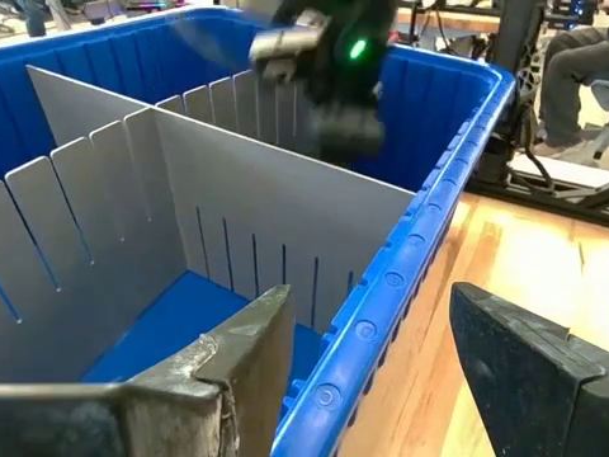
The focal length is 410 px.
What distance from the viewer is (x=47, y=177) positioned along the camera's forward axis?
0.941 feet

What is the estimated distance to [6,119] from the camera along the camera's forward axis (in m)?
0.394

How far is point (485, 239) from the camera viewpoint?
20.44 inches

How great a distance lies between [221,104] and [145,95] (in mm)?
153

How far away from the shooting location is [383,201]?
0.274 metres

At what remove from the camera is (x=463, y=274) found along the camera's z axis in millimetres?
468

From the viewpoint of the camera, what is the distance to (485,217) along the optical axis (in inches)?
21.84

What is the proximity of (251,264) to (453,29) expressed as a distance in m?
1.861

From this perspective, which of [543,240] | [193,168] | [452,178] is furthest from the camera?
[543,240]

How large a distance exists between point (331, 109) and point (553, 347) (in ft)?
0.956

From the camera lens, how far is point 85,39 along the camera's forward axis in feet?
1.434

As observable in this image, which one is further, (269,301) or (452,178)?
(452,178)

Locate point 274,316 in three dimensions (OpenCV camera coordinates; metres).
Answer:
(-0.006, 0.018, 0.084)

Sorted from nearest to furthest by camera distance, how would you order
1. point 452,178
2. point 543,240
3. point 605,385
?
point 605,385 → point 452,178 → point 543,240

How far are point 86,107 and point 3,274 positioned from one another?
17.0 centimetres

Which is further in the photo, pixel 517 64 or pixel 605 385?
pixel 517 64

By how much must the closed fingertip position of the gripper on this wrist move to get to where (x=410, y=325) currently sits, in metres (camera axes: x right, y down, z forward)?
(0.089, 0.079, 0.303)

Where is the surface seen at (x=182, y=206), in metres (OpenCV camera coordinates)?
(-0.115, -0.021, 0.400)

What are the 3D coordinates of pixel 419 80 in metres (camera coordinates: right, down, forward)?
(0.131, -0.168, 0.458)

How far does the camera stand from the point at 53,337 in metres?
0.327

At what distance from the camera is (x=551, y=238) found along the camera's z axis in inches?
20.22

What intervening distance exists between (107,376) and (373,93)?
13.14 inches

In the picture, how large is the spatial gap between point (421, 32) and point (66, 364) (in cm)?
194.4

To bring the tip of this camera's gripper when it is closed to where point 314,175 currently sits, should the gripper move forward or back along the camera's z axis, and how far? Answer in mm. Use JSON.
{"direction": "forward", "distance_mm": 188}

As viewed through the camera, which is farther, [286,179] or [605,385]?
[286,179]

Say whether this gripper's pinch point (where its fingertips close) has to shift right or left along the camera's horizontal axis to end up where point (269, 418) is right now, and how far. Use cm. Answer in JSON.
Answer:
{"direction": "left", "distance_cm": 2.7}

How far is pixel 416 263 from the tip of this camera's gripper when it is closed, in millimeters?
89
